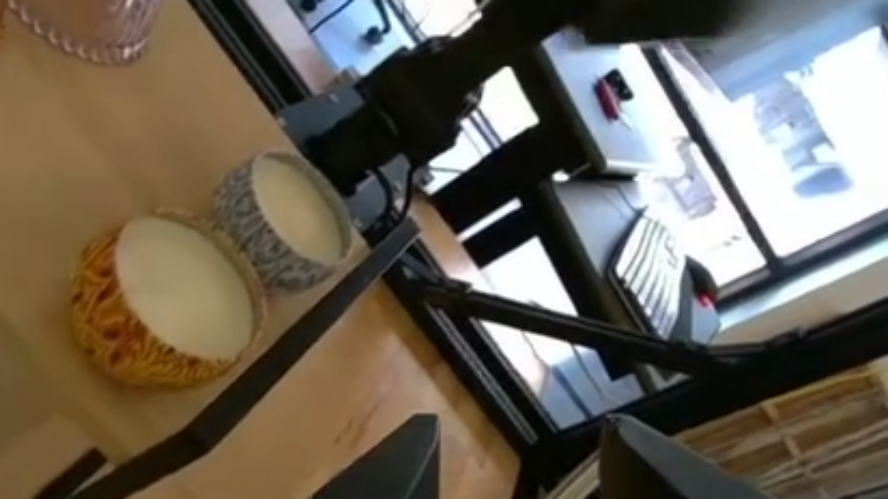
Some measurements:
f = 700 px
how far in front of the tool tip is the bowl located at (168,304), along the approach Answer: 11.8 centimeters
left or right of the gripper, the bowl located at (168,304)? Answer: left
